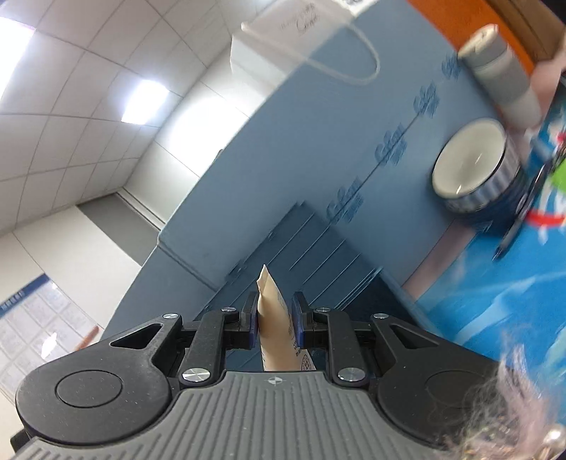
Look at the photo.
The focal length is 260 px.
**Which sits further from the lens, the cream tube located at (271, 318) or the crate located at (300, 254)? Use a full sentence.**
Comparing how far the crate located at (300, 254) and the cream tube located at (271, 318) are from the camera, the farther is the crate.

**Which sits further from the lens, the colourful mat located at (495, 282) or the surface at (114, 55)? Use a full sentence.**
Comparing how far the surface at (114, 55) and the colourful mat located at (495, 282) are from the camera, the farther is the surface at (114, 55).

**Which sits further from the lens, the striped bowl located at (473, 166) or the surface at (211, 56)? Use a full sentence.**
Comparing how far the surface at (211, 56) and the striped bowl located at (473, 166) are from the camera, the farther is the surface at (211, 56).

**Which sits further from the lens, the surface at (136, 86) or the surface at (107, 212)? Use a full sentence.**
Comparing how far the surface at (107, 212) and the surface at (136, 86) are from the camera, the farther is the surface at (107, 212).

**Which sits further from the lens, the surface at (201, 369) or the surface at (329, 276)? Use a full sentence.**
Comparing how far the surface at (329, 276) and the surface at (201, 369) are from the camera, the farther is the surface at (329, 276).

